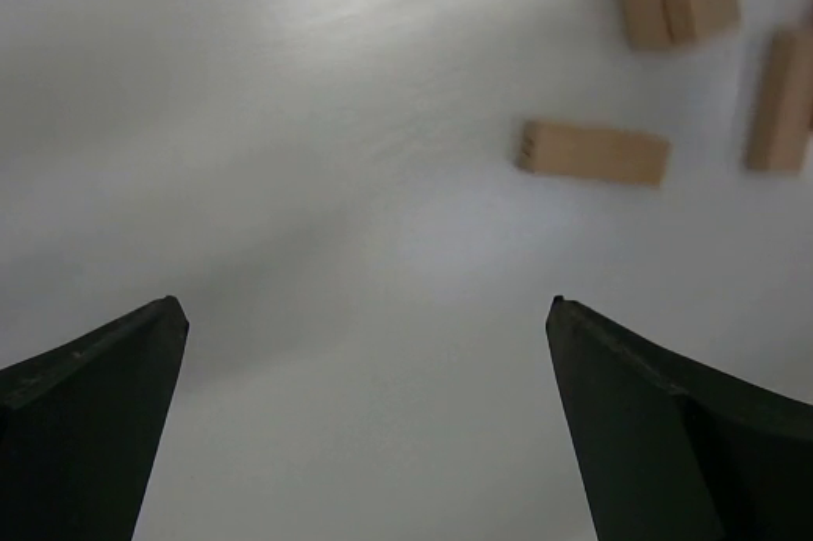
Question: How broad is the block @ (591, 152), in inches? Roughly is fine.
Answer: 1 in

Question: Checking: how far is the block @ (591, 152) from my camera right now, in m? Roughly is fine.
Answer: 0.29 m

